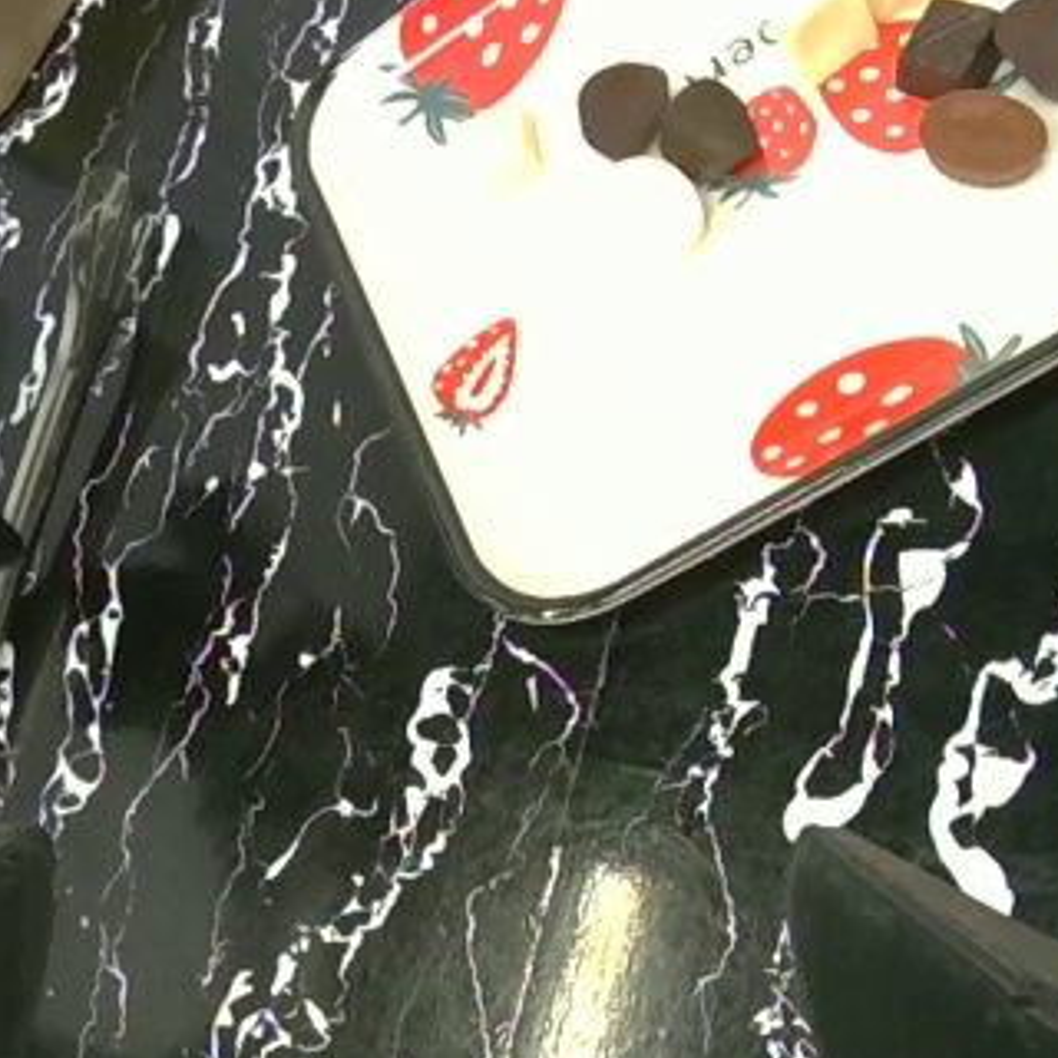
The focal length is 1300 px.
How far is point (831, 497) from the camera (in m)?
0.391
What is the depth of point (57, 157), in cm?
59.9
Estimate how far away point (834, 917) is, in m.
0.133
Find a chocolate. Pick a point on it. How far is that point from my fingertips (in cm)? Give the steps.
Where the fingertips would meet: at (414, 861), depth ≈ 14.9 cm
Chocolate: at (986, 137), depth ≈ 37.5 cm
Ahead = object depth - fingertip depth = 37.5 - 14.9 = 22.6 cm
Right of the fingertips ≈ 16.4 cm
Down from the fingertips ≈ -18.1 cm
Distance = sqrt(ahead^2 + right^2 + down^2) = sqrt(22.6^2 + 16.4^2 + (-18.1)^2) = 33.3 cm
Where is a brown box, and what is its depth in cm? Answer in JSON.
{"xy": [4, 34], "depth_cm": 60.4}
